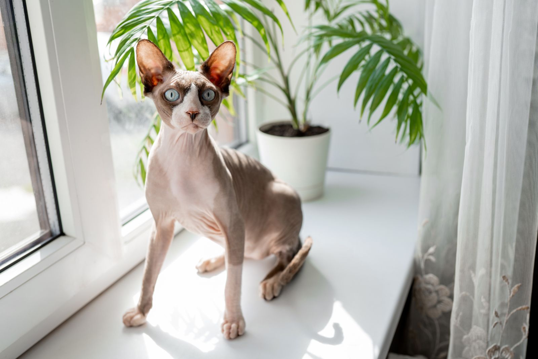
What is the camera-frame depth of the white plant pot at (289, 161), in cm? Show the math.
Opposite edges: (313, 129), (313, 200)
Actual span across the line of sight ≈ 17.8 cm
Span in the image = 200 - 129 = 71 px
Focal length ≈ 470 px
Distance from the camera = focal length × actual span / span in the image = 470 × 17.8 / 71 = 117.8 cm
